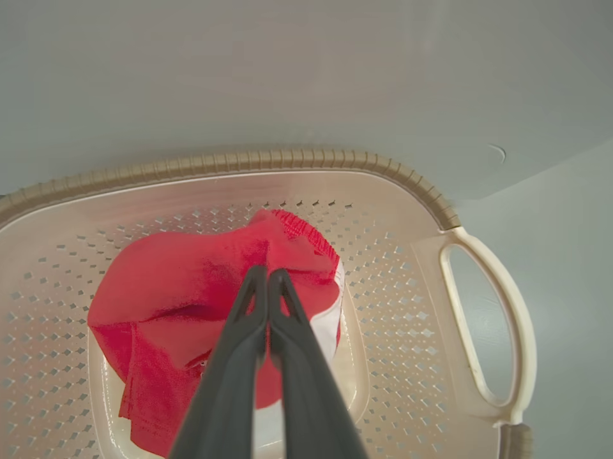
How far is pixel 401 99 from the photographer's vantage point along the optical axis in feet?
0.660

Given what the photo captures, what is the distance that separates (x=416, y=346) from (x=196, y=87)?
202 millimetres

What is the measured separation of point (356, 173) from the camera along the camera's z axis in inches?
8.04

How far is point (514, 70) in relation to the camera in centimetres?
19.2

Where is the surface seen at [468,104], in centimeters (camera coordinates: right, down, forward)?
(10.6, -8.2, 21.8)

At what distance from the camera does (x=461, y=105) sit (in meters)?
0.218

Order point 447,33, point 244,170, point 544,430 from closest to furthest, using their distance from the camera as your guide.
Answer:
point 447,33, point 244,170, point 544,430

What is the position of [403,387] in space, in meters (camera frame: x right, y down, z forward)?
(0.065, 0.107, 0.208)

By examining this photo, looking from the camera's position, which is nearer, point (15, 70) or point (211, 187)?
point (15, 70)

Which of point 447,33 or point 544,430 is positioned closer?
point 447,33

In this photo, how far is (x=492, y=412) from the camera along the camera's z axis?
158 millimetres

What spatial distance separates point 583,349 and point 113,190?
1.705 feet

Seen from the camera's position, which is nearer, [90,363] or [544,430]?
[90,363]

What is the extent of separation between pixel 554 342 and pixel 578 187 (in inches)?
9.23

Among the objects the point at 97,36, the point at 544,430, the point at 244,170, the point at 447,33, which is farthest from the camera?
the point at 544,430

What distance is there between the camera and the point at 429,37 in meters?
0.158

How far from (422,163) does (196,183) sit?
20.3 centimetres

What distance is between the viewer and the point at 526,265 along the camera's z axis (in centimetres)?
39.6

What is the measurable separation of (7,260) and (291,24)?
20.3 centimetres

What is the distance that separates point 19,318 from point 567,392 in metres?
0.530

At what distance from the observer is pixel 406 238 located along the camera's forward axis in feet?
0.660

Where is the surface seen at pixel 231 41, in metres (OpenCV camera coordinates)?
(-0.033, -0.083, 0.137)

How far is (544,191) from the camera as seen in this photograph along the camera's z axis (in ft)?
1.463
